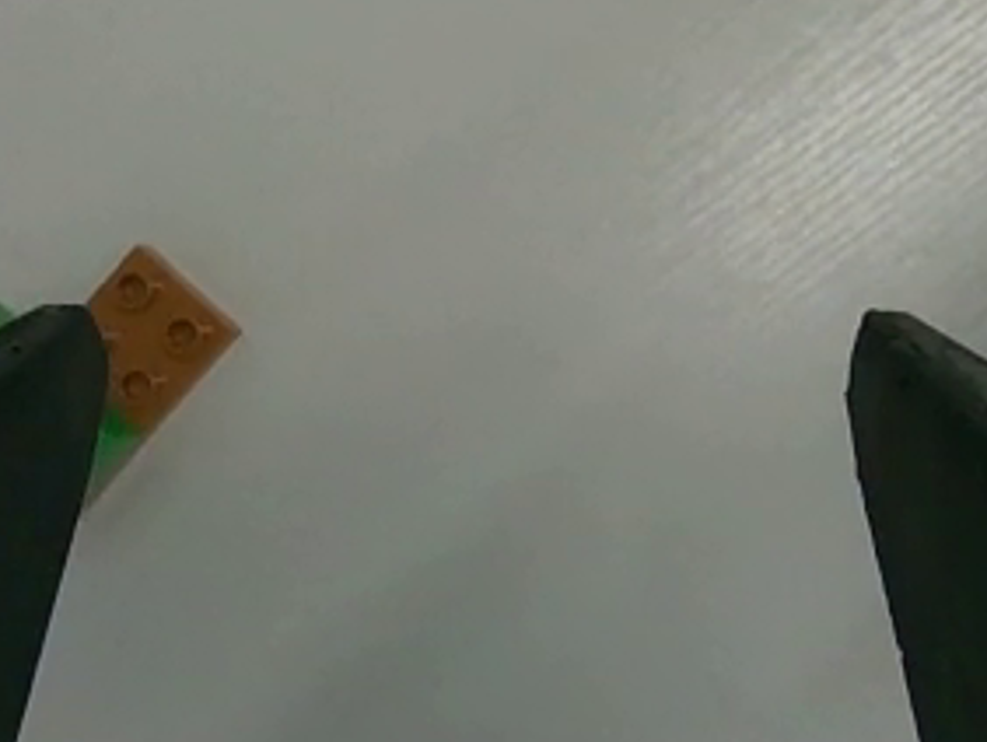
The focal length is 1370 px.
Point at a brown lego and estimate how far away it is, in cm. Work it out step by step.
Location: (155, 320)
Edge pixels: (93, 294), (194, 385)
Span in the image = sqrt((194 - 93)^2 + (385 - 294)^2) = 136 px
Real span ≈ 3.2 cm
Depth = focal length * real span / span in the image = 1370 * 3.2 / 136 = 32.2 cm
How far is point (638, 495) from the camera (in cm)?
31.8
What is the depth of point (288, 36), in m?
0.33
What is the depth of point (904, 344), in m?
0.13
